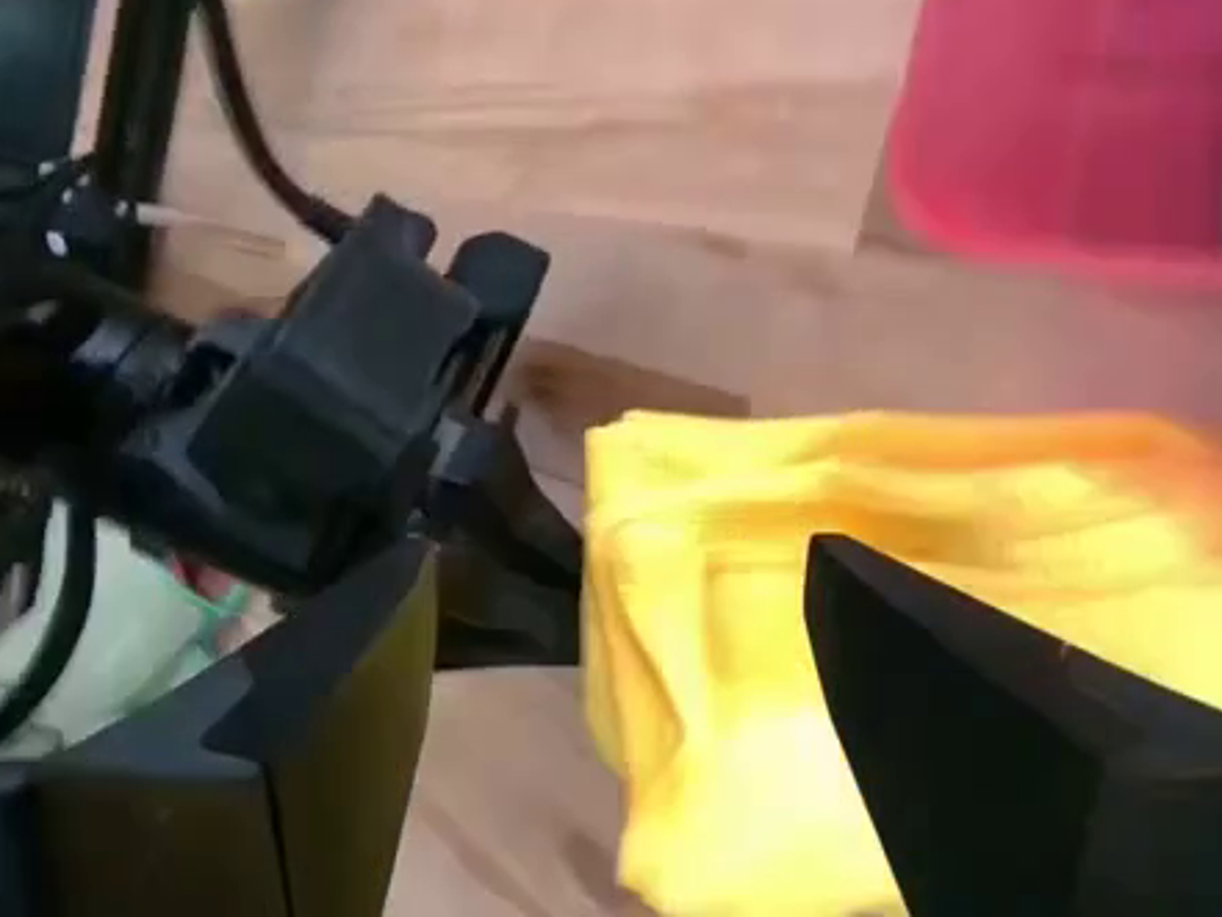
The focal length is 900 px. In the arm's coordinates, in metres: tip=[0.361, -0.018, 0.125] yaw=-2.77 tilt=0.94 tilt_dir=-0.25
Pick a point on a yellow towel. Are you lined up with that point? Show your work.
Yellow towel: pixel (1093, 516)
Where the gripper would land, going straight down: (1008, 560)
Error right in the picture ≈ 0.014 m
Error up in the picture ≈ 0.008 m
Picture right, in the arm's axes = (cos(yaw), sin(yaw)) = (cos(-2.77), sin(-2.77)) = (-0.932, -0.363)
Picture up, in the arm's axes = (-sin(yaw), cos(yaw)) = (0.363, -0.932)
Move = error right × picture right + error up × picture up = 0.014 × (-0.932, -0.363) + 0.008 × (0.363, -0.932) = (-0.010, -0.013) m
New position = tip + move = (0.361, -0.018) + (-0.010, -0.013) = (0.351, -0.031) m
Length of the move = √((-0.010)² + (-0.013)²) = 0.016 m
Lined up (within 0.02 m)? 0.016 < 0.02, so yes
